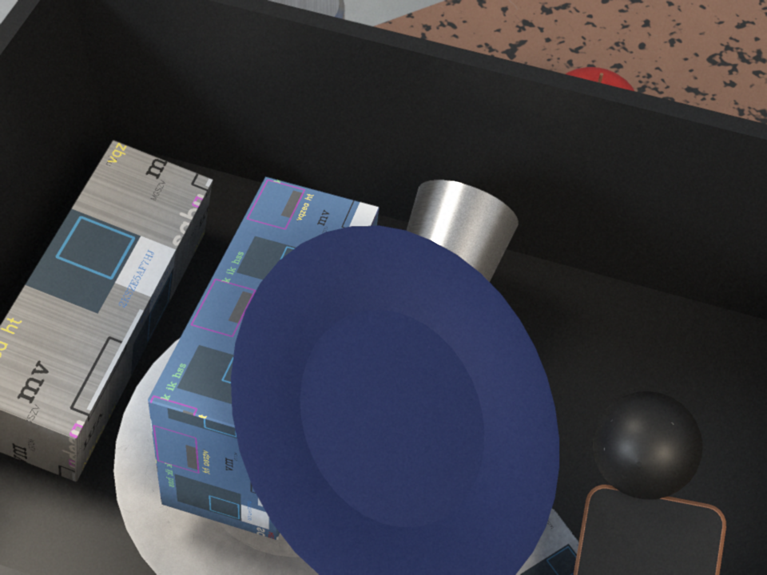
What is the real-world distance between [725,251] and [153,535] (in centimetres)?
40.9

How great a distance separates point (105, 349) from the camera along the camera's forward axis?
70.8cm

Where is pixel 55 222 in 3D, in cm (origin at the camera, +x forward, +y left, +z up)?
(84.5, 23.5, 4.7)

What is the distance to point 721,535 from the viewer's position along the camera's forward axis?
0.614 metres

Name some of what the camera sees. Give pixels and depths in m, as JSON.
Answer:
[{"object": "plate", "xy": [393, 410], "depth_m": 0.586}]

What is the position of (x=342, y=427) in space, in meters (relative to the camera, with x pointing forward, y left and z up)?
(0.566, 0.020, -0.067)

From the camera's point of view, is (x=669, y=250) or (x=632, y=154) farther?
(x=669, y=250)

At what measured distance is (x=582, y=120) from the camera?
0.724 metres

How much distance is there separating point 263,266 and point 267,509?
145 mm

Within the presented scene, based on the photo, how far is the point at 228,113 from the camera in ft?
2.699

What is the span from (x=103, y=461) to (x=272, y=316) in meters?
0.242

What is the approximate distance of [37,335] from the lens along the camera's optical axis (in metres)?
0.703

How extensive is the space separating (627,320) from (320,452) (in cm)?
33.3

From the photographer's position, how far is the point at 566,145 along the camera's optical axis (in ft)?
2.446

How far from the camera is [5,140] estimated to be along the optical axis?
29.16 inches

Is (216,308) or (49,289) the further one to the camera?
(49,289)

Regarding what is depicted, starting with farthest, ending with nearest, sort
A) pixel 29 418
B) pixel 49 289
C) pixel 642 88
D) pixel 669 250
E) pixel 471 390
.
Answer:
pixel 642 88, pixel 669 250, pixel 49 289, pixel 29 418, pixel 471 390

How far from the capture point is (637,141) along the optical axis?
2.376 ft
